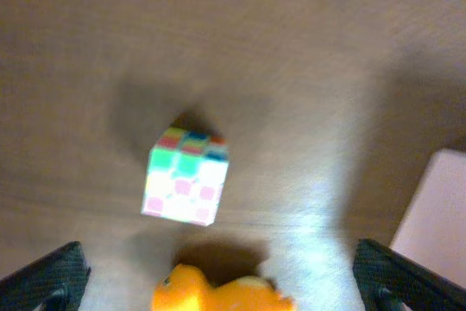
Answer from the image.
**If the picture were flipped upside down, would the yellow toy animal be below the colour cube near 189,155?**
no

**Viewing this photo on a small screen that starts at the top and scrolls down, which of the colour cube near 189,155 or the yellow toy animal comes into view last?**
the yellow toy animal

